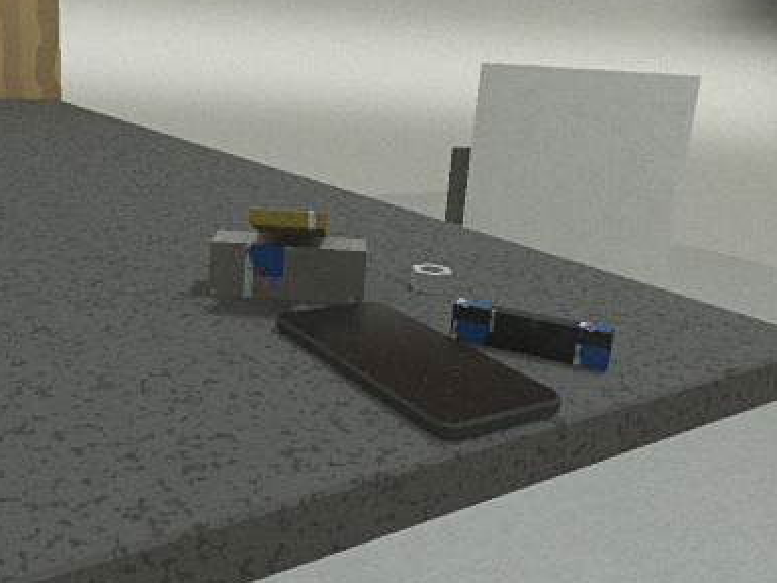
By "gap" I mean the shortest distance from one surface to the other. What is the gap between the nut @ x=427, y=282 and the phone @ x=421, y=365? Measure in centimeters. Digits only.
6.2
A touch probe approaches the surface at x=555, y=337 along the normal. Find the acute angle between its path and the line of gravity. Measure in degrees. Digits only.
90
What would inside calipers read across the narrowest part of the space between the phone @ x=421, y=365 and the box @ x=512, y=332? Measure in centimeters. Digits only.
1.1
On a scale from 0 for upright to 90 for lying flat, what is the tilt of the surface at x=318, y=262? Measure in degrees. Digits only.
0
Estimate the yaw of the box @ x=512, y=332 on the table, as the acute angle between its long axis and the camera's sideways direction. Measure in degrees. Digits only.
21
